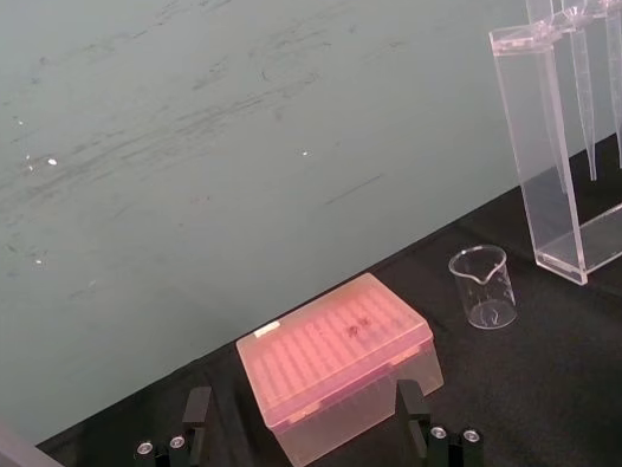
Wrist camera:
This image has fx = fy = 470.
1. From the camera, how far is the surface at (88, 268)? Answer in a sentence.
The depth of the surface at (88, 268) is 60.7 centimetres.
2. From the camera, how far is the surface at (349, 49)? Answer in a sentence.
The depth of the surface at (349, 49) is 63.4 centimetres.
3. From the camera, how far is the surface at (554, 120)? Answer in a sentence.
The depth of the surface at (554, 120) is 29.1 centimetres.
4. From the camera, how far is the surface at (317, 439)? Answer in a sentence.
The depth of the surface at (317, 439) is 29.1 centimetres.
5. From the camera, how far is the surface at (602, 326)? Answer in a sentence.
The depth of the surface at (602, 326) is 29.6 centimetres.
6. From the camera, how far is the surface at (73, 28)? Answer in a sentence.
The depth of the surface at (73, 28) is 51.7 centimetres.
